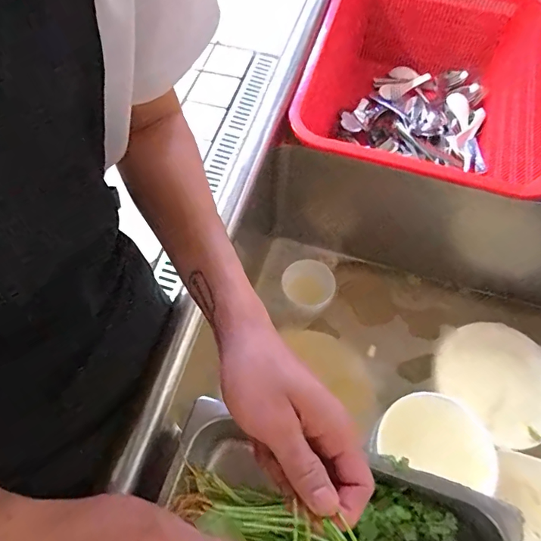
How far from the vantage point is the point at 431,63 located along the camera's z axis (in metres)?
0.97

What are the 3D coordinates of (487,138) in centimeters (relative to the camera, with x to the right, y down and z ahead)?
(43.0, -26.2, 86.3)

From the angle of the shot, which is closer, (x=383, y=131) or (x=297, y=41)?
(x=297, y=41)

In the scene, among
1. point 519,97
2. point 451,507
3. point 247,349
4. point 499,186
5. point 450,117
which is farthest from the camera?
point 450,117

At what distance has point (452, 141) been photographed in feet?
2.82

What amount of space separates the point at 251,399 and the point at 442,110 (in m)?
0.83

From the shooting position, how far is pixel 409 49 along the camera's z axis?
994mm

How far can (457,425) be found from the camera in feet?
2.40

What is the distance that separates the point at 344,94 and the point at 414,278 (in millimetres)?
423

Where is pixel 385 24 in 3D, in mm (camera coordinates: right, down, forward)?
(256, -551, 962)

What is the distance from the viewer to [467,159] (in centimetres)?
84.6

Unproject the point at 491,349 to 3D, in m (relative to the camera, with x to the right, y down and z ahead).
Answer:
(0.426, 0.151, 0.851)

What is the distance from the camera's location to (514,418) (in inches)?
31.02

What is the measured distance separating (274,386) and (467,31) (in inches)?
36.28

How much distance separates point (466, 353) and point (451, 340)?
36 mm

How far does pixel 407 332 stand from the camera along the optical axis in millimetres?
860

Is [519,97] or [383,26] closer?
[519,97]

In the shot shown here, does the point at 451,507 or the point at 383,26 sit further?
the point at 383,26

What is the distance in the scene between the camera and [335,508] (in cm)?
26.7

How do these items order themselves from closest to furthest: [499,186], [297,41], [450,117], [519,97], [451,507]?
1. [451,507]
2. [499,186]
3. [297,41]
4. [519,97]
5. [450,117]

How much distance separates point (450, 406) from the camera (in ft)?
2.43

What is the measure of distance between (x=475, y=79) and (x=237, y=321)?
0.88 metres

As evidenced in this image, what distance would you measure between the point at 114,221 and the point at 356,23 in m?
0.81
